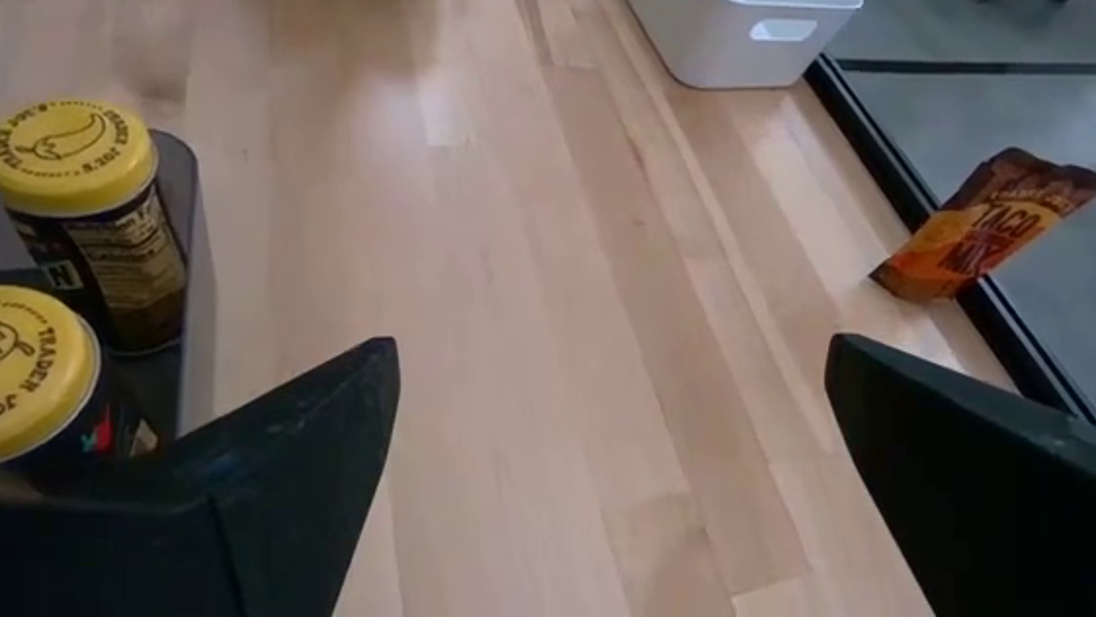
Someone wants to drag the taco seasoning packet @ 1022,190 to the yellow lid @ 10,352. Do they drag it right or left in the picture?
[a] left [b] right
[a]
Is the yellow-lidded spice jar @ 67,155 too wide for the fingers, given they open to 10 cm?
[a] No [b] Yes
[a]
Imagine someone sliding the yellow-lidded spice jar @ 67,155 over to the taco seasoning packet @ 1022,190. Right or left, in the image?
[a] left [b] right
[b]
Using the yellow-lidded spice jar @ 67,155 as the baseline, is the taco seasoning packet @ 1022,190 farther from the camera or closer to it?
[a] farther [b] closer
[a]
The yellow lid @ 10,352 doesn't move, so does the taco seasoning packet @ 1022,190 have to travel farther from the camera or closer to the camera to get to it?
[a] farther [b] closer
[b]
